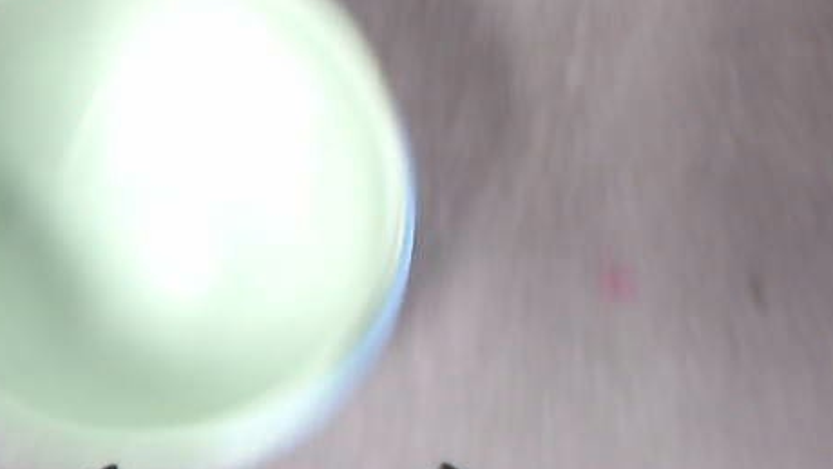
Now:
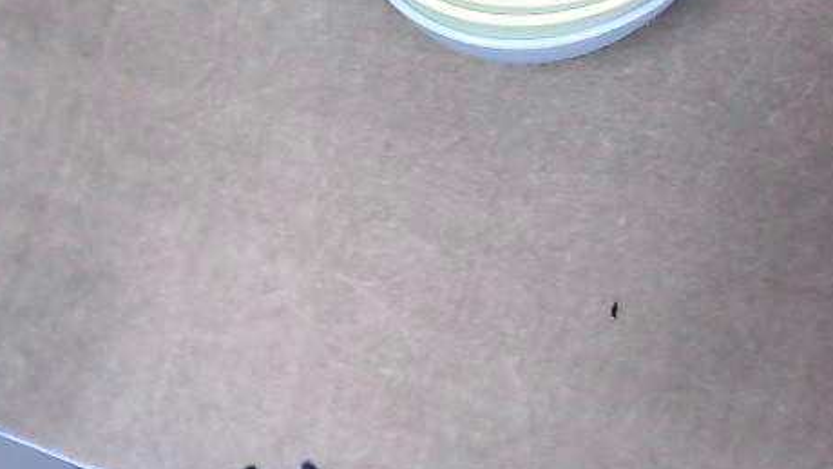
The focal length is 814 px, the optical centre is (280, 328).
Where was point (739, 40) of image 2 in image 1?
[488, 330]
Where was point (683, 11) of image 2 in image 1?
[418, 307]
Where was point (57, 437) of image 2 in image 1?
out of view
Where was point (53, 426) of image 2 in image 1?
out of view
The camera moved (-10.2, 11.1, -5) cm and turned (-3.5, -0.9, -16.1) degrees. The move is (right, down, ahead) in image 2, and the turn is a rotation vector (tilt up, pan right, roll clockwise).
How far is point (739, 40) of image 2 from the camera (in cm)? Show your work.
Same point in image 1: (488, 330)
Lens distortion: small
Corrected for the turn = (488, 330) rotated by (3.5, 0.9, 16.1) degrees = (500, 340)
Parallax in y = 340 − 40 = 300 px
Pixels from centre = 340 − 328 = 12 px
Depth = (focal length × move down − pixels from centre × move ahead) ÷ parallax = (814 × 11.1 − 12 × (-5)) ÷ 300 = (9035.4 − (-60)) ÷ 300 = 9095.4 ÷ 300 = 30.3 cm
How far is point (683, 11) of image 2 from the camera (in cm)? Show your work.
Same point in image 1: (418, 307)
Lens distortion: small
Corrected for the turn = (418, 307) rotated by (3.5, 0.9, 16.1) degrees = (439, 299)
Parallax in y = 299 − 11 = 288 px
Pixels from centre = 299 − 328 = -29 px
Depth = (focal length × move down − pixels from centre × move ahead) ÷ parallax = (814 × 11.1 − (-29) × (-5)) ÷ 288 = (9035.4 − 145) ÷ 288 = 8890.4 ÷ 288 = 30.9 cm
